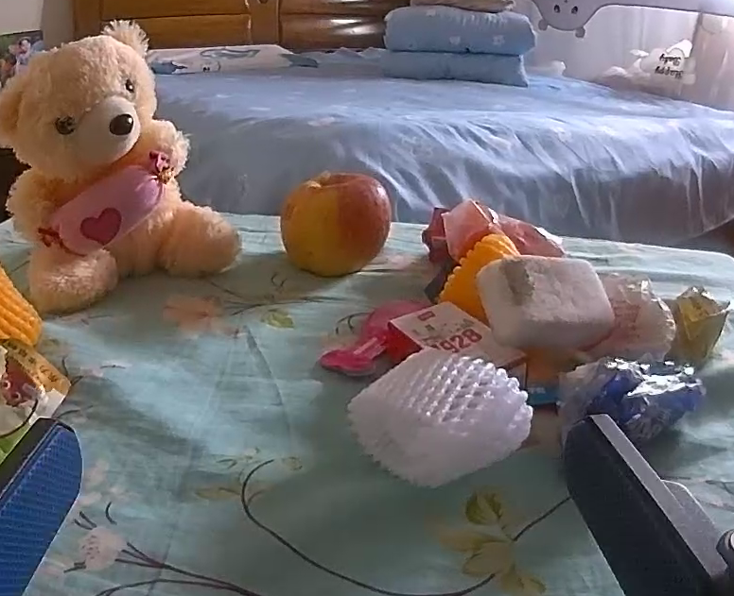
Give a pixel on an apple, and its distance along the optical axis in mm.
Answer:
(336, 223), 465 mm

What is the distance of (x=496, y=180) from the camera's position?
74.5cm

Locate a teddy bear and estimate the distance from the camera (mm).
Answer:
[104,166], 397 mm

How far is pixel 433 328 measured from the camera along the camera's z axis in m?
0.36

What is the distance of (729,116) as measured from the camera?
1523 mm

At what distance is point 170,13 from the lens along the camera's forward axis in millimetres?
2168

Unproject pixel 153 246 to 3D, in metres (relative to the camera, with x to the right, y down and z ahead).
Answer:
(-0.176, -0.042, 0.460)

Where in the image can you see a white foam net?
[440,417]

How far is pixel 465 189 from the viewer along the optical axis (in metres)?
0.71

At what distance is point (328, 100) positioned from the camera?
127.5cm

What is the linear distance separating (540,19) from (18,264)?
2406 mm

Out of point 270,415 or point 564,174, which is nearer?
point 270,415

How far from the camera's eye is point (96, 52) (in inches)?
14.69

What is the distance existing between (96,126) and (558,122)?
0.79 metres

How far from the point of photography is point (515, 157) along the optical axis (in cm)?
78.8

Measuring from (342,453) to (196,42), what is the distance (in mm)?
2409

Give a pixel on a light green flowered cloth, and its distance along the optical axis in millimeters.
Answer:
(279, 553), 237 millimeters

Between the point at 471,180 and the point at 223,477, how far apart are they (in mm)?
547

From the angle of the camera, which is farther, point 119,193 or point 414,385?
point 119,193

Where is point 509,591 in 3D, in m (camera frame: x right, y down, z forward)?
(0.062, 0.125, 0.221)

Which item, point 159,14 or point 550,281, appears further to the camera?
point 159,14
